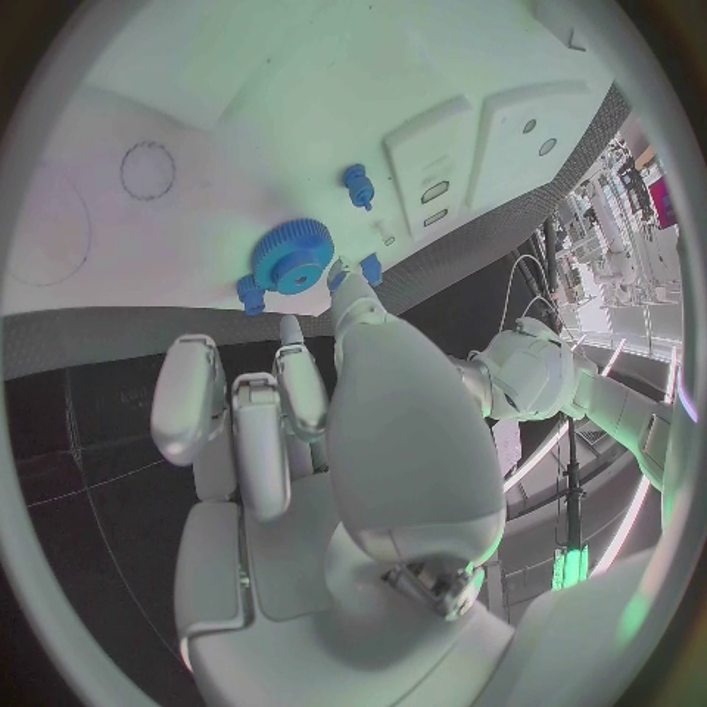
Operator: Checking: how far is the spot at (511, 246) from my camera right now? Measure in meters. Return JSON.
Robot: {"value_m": 0.39}
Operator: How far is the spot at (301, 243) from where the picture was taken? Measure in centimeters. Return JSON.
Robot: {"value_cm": 12}
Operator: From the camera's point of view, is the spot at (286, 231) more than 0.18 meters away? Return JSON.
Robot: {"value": false}
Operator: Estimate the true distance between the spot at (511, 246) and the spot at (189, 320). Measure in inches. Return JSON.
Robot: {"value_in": 26}
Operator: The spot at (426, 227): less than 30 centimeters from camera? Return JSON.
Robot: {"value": true}
